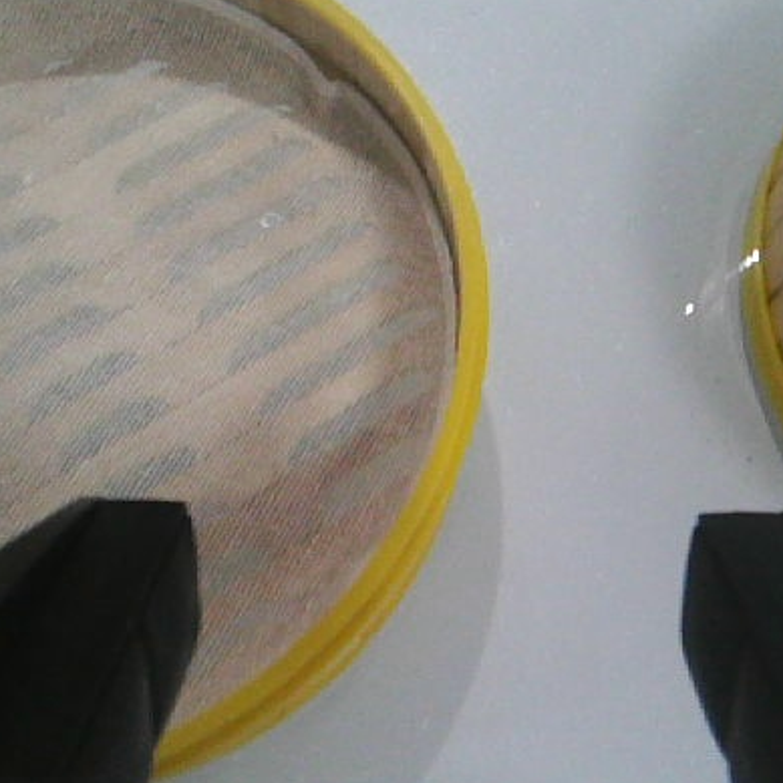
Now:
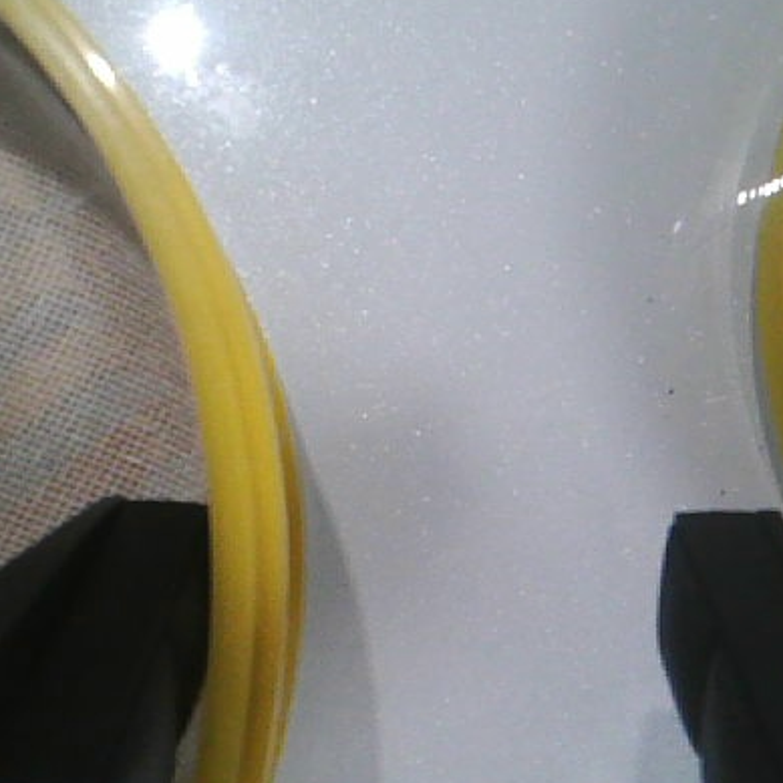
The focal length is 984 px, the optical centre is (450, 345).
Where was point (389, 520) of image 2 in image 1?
[516, 377]
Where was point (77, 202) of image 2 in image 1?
[374, 171]
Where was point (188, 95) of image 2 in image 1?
hidden
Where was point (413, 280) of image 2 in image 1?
[534, 248]
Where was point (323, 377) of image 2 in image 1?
hidden
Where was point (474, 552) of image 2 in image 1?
[565, 399]
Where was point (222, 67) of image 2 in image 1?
hidden
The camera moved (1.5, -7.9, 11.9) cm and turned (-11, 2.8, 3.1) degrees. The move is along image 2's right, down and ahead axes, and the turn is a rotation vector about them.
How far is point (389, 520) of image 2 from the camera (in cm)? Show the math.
Match in image 1: (516, 377)
Lens distortion: small
Corrected for the turn = (516, 377) rotated by (11, -2.8, -3.1) degrees = (465, 185)
Disparity in y = 185 - 520 = -335 px
Pixels from centre = 185 - 345 = -160 px
Depth = (focal length * move down - pixels from centre * move ahead) / disparity = (984 * (-7.9) - (-160) * 11.9) / (-335) = (-7773.6 - (-1904)) / (-335) = -5869.6 / (-335) = 17.5 cm
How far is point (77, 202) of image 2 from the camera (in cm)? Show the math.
Match in image 1: (374, 171)
Lens distortion: small
Corrected for the turn = (374, 171) rotated by (11, -2.8, -3.1) degrees = (305, -29)
Disparity in y = -29 - 202 = -231 px
Pixels from centre = -29 - 345 = -374 px
Depth = (focal length * move down - pixels from centre * move ahead) / disparity = (984 * (-7.9) - (-374) * 11.9) / (-231) = (-7773.6 - (-4450.6)) / (-231) = -3323 / (-231) = 14.4 cm
